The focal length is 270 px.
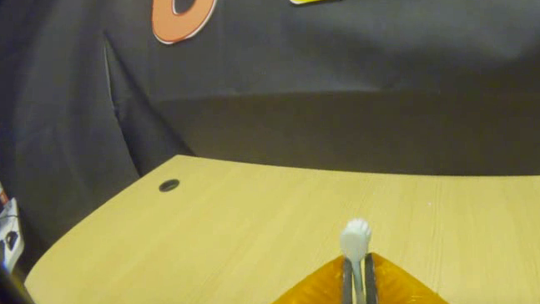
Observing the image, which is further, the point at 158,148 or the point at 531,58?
the point at 158,148

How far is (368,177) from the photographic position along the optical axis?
1.404 feet

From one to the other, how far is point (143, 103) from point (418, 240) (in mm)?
801

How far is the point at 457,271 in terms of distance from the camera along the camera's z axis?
201mm

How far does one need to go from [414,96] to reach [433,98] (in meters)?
0.028

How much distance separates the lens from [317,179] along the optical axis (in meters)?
0.467

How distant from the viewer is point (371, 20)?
0.320m

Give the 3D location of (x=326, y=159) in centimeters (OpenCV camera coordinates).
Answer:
(10.3, 1.7, 47.8)

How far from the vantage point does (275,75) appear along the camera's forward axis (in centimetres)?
45.6

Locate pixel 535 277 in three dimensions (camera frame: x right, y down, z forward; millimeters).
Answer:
(246, 158, 138)

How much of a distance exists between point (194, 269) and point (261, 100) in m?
0.343

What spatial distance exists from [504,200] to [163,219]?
566 millimetres

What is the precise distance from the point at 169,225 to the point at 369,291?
42.2 centimetres

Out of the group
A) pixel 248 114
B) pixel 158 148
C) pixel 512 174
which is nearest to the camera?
pixel 512 174

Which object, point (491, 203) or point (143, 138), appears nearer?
point (491, 203)

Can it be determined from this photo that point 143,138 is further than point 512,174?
Yes

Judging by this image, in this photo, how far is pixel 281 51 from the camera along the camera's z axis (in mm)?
433

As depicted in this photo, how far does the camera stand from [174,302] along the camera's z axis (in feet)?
0.912

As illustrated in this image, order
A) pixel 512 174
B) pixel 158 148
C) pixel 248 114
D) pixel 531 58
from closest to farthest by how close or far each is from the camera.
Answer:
pixel 531 58, pixel 512 174, pixel 248 114, pixel 158 148

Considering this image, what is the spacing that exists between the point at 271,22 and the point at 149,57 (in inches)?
16.70

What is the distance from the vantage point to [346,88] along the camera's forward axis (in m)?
0.385

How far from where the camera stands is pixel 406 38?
29.9 cm

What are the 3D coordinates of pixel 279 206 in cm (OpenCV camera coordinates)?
(1.2, 9.9, 42.4)
